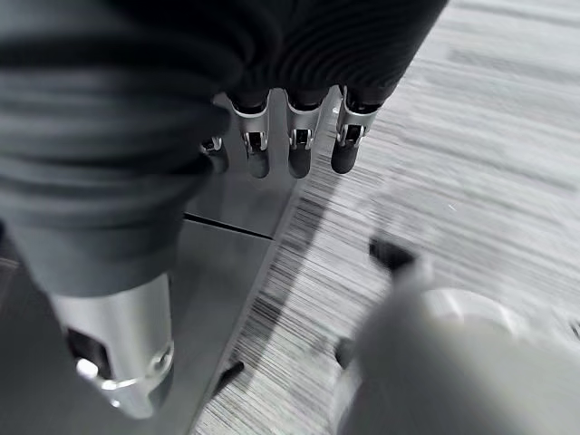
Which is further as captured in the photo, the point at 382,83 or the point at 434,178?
the point at 434,178

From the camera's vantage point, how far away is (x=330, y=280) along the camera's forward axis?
0.651 m

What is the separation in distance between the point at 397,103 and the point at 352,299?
0.449 metres

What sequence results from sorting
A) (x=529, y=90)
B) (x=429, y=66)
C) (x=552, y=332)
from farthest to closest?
(x=429, y=66)
(x=529, y=90)
(x=552, y=332)

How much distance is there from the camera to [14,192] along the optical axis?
46mm

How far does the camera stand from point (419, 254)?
1.940 ft

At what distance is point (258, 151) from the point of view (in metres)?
0.163

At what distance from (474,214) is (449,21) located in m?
0.435

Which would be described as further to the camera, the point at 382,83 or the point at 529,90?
the point at 529,90

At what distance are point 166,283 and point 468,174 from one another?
0.667 metres

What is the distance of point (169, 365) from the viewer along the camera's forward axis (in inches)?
3.14

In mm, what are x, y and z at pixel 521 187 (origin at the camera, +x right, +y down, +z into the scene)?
(464, -82, 544)

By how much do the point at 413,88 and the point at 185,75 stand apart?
72.7 cm

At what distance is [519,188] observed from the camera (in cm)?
54.5

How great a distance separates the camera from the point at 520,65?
57.2 centimetres

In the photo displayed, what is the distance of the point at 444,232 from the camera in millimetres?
580

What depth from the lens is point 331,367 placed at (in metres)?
0.627

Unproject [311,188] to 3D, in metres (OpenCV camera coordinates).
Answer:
(0.085, -0.101, 0.697)

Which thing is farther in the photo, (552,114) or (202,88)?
(552,114)

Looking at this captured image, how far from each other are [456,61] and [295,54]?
0.737 metres

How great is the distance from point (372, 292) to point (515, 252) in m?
0.267

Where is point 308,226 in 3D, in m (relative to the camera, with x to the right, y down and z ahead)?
(0.077, -0.011, 0.687)

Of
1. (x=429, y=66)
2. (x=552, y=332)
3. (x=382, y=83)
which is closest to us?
(x=382, y=83)
